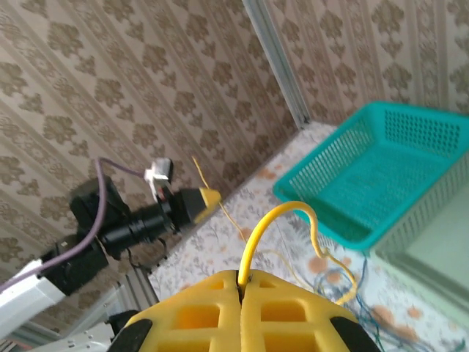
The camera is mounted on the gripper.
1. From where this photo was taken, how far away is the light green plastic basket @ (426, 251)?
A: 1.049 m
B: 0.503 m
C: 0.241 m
B: 0.503 m
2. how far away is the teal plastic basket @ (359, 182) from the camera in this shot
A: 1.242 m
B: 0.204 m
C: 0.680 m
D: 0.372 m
C: 0.680 m
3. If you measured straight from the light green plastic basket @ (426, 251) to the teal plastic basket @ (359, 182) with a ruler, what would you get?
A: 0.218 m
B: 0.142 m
A: 0.218 m
